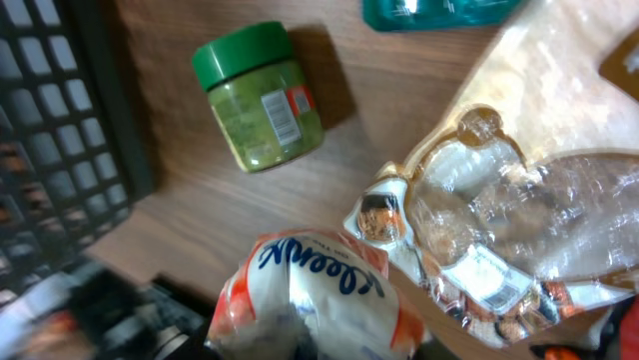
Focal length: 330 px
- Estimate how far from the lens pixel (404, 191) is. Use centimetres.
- 21.4 cm.
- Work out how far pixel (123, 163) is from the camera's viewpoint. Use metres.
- 0.341 m.
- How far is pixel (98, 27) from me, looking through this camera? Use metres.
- 0.303 m.
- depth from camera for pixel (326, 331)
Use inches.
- 2.7 in.
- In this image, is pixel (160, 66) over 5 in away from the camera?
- Yes.
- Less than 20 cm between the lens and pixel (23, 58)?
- No.
